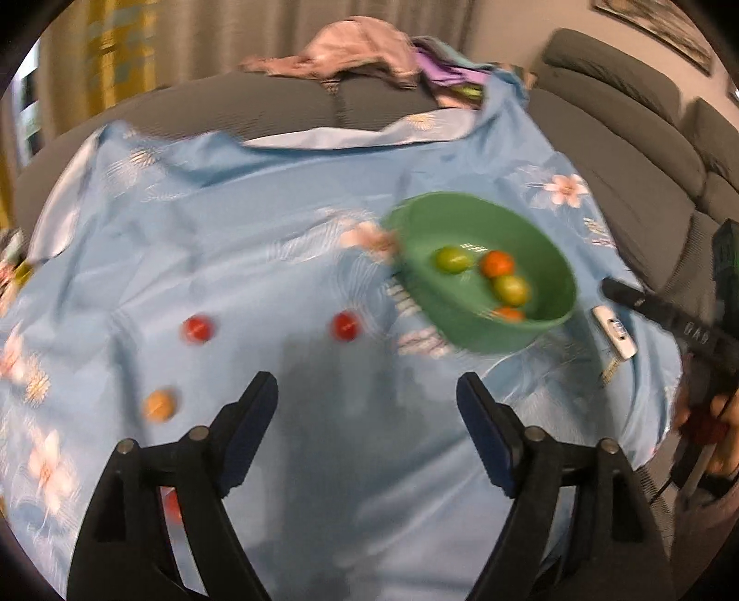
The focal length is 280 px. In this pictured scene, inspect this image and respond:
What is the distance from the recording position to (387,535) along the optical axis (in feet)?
0.449

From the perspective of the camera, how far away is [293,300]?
0.279m

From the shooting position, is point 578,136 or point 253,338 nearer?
point 253,338

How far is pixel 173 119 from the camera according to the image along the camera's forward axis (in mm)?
328

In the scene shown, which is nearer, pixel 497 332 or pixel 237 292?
pixel 497 332

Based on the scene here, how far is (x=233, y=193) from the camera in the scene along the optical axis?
406 mm

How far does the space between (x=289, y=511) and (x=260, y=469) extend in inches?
1.52

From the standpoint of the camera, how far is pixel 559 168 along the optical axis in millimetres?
548

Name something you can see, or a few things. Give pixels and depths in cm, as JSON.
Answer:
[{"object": "blue flowered cloth", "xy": [276, 222], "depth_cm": 35.5}, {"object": "green bowl", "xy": [462, 217], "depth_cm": 33.9}, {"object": "small orange-yellow fruit", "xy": [159, 406], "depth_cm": 16.8}]

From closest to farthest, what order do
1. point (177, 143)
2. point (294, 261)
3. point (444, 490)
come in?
1. point (444, 490)
2. point (294, 261)
3. point (177, 143)

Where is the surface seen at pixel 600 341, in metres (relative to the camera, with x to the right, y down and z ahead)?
(0.324, 0.055, 0.298)

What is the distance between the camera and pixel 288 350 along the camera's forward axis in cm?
24.4

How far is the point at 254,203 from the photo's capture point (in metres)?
0.388

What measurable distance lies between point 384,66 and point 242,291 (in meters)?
0.566

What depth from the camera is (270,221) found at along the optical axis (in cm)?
35.7

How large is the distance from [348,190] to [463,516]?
44.1 cm

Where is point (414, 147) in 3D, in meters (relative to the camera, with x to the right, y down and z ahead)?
(0.099, -0.343, 0.557)

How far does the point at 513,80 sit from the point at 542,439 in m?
0.848
